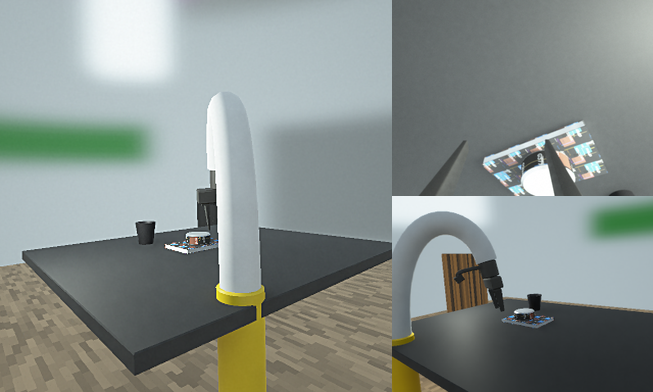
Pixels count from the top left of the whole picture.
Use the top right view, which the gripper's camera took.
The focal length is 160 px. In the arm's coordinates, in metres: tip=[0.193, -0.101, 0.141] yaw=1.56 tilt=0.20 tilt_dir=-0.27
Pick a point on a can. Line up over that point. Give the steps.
Can: at (540, 173)
Spot straight below the gripper: (512, 102)
Offset right in the image ≈ 0.043 m
Offset up in the image ≈ -0.092 m
Image right, in the arm's axes = (cos(yaw), sin(yaw)) = (cos(1.56), sin(1.56)) = (0.011, 1.000)
Image up, in the arm's axes = (-sin(yaw), cos(yaw)) = (-1.000, 0.011)
Move = offset right × image right + offset up × image up = 0.043 × (0.011, 1.000) + (-0.092) × (-1.000, 0.011) = (0.092, 0.042) m
New position = tip + move = (0.193, -0.101) + (0.092, 0.042) = (0.285, -0.059) m
Distance to move = √(0.092² + 0.042²) = 0.101 m
Lined up to begin with (within 0.02 m)? 0.101 ≥ 0.02, so no
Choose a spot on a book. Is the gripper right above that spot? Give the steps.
Book: at (563, 142)
Spot straight below the gripper: (512, 102)
Offset right in the image ≈ 0.079 m
Offset up in the image ≈ -0.065 m
Image right, in the arm's axes = (cos(yaw), sin(yaw)) = (cos(1.56), sin(1.56)) = (0.011, 1.000)
Image up, in the arm's axes = (-sin(yaw), cos(yaw)) = (-1.000, 0.011)
Move = offset right × image right + offset up × image up = 0.079 × (0.011, 1.000) + (-0.065) × (-1.000, 0.011) = (0.066, 0.078) m
New position = tip + move = (0.193, -0.101) + (0.066, 0.078) = (0.259, -0.023) m
Distance to move = √(0.066² + 0.078²) = 0.102 m
Lined up (within 0.02 m)? 0.102 ≥ 0.02, so no
